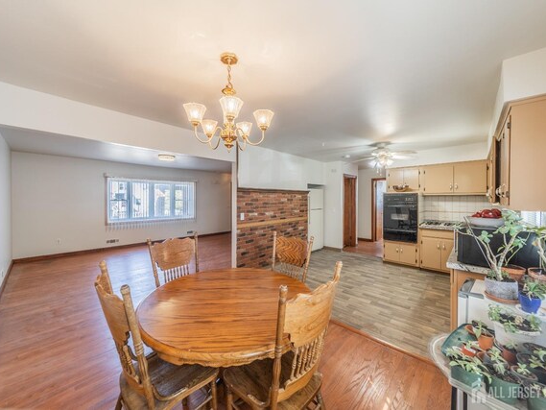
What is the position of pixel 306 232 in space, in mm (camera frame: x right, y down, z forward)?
(791, 666, 5549)

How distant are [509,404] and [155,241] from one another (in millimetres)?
7077

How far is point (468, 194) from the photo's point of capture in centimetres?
426

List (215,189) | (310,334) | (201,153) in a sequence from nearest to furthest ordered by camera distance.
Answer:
(310,334) < (201,153) < (215,189)

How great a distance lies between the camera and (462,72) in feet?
6.19

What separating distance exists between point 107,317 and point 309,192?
5.19 metres

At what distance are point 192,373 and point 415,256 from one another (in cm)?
461

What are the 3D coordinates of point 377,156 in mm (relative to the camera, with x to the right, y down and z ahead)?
(1809, -834, 4074)

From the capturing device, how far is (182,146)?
321cm

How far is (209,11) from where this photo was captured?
122 centimetres

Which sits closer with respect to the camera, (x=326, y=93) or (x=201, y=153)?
(x=326, y=93)

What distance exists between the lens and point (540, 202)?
1564 millimetres

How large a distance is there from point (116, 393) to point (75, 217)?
203 inches

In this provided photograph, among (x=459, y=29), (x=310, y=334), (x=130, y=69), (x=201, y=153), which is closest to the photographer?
(x=310, y=334)

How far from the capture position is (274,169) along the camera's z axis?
471cm

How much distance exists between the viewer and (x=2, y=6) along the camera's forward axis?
116 cm

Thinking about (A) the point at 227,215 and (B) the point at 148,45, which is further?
(A) the point at 227,215

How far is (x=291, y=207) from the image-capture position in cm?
513

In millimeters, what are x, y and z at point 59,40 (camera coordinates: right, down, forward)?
(-1354, -1041, 1420)

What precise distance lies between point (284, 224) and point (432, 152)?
325 cm

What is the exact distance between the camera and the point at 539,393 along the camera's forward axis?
740 millimetres

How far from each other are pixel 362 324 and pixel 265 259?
2240 millimetres

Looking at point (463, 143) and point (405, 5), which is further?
point (463, 143)
